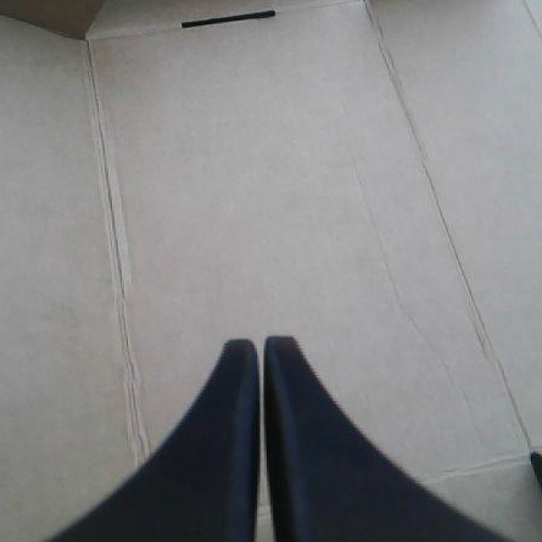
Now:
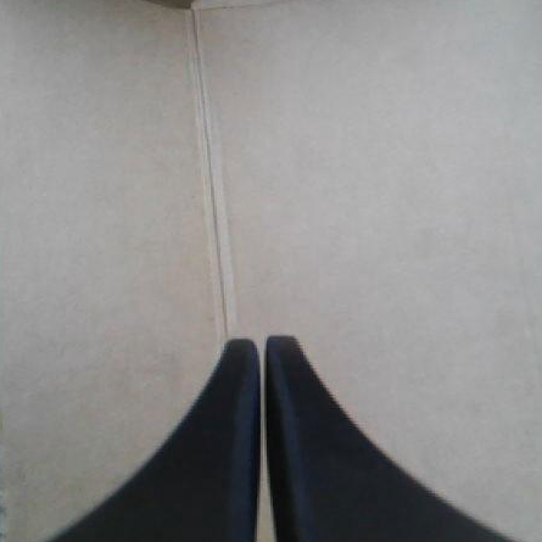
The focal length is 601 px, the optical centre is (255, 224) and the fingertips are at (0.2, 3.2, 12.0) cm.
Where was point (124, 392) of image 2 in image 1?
[25, 336]
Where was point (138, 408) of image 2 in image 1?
[38, 350]
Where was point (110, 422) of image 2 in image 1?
[10, 359]
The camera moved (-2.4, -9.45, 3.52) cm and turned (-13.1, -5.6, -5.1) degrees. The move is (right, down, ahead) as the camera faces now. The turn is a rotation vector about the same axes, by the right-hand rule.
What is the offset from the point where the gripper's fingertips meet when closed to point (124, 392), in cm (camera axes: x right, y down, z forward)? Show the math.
Same point in image 1: (25, 336)
Lens distortion: small
Without the rotation = (25, 336) rotated by (13.1, 5.6, 5.1) degrees = (90, 179)
Parallax in y = 179 − 392 = -213 px
Pixels from centre = 179 − 224 = -45 px
Depth = (focal length × move down − pixels from centre × move ahead) ÷ parallax = (601 × (-9.45) − (-45) × 3.52) ÷ (-213) = (-5679.45 − (-158.4)) ÷ (-213) = -5521.05 ÷ (-213) = 25.9 cm
Right of the camera = (x − centre x) × depth ÷ focal length = (124 − 255) × 25.9 ÷ 601 = -5.6 cm
Down from the camera = (y − centre y) × depth ÷ focal length = (392 − 224) × 25.9 ÷ 601 = 7.2 cm
From the fingertips = (right, down, depth) − fingertips = (-5.6, 7.2, 25.9) − (0.2, 3.2, 12.0) = (-5.8, 4.0, 13.9) cm
Would closing now pinch that exact spot? no
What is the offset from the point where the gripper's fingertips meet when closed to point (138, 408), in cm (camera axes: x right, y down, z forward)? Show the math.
Same point in image 1: (38, 350)
Lens distortion: small
Without the rotation = (38, 350) rotated by (13.1, 5.6, 5.1) degrees = (102, 193)
Parallax in y = 193 − 408 = -215 px
Pixels from centre = 193 − 224 = -31 px
Depth = (focal length × move down − pixels from centre × move ahead) ÷ parallax = (601 × (-9.45) − (-31) × 3.52) ÷ (-215) = (-5679.45 − (-109.12)) ÷ (-215) = -5570.33 ÷ (-215) = 25.9 cm
Right of the camera = (x − centre x) × depth ÷ focal length = (138 − 255) × 25.9 ÷ 601 = -5.0 cm
Down from the camera = (y − centre y) × depth ÷ focal length = (408 − 224) × 25.9 ÷ 601 = 7.9 cm
From the fingertips = (right, down, depth) − fingertips = (-5.0, 7.9, 25.9) − (0.2, 3.2, 12.0) = (-5.2, 4.7, 13.9) cm
Would closing now pinch that exact spot? no
